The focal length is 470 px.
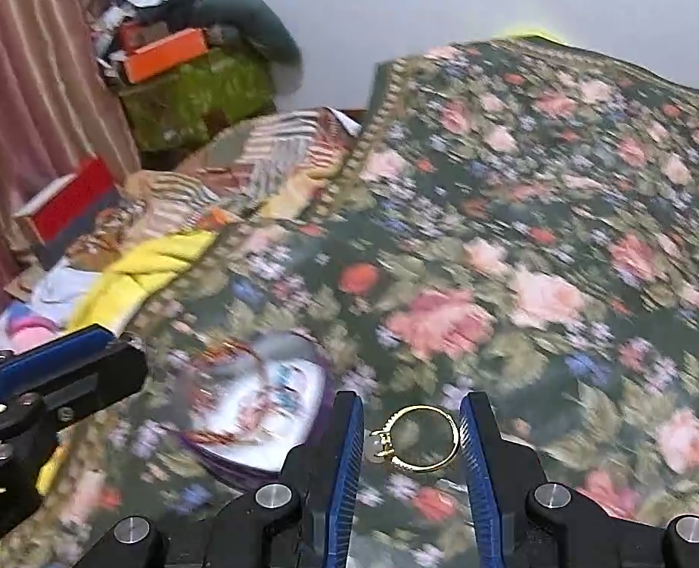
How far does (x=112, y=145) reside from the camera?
1607mm

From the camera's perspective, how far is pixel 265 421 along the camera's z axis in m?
0.26

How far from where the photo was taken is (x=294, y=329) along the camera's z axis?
1.130ft

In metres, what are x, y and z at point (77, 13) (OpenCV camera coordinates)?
(-1.097, -1.044, 1.374)

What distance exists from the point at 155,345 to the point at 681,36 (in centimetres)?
151.1

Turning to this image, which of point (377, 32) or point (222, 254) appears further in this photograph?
point (377, 32)

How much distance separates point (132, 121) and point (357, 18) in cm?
92.8

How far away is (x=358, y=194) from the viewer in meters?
0.57

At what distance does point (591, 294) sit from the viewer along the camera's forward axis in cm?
29.7

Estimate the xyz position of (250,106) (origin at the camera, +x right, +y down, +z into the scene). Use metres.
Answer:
(-0.389, -0.669, 1.664)

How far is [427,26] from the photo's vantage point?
4.514 ft

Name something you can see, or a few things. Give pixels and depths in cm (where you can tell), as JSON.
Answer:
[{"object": "gold ring", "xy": [422, 438]}, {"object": "box", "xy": [261, 406], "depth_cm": 26.9}]

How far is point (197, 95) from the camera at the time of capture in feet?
4.73

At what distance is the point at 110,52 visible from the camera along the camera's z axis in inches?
57.70

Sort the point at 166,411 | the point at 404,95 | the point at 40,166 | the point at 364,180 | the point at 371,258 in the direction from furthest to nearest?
the point at 40,166
the point at 404,95
the point at 364,180
the point at 371,258
the point at 166,411

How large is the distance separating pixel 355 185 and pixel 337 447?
51.3 centimetres

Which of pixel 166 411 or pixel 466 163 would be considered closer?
pixel 166 411

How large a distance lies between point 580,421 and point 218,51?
1.64 metres
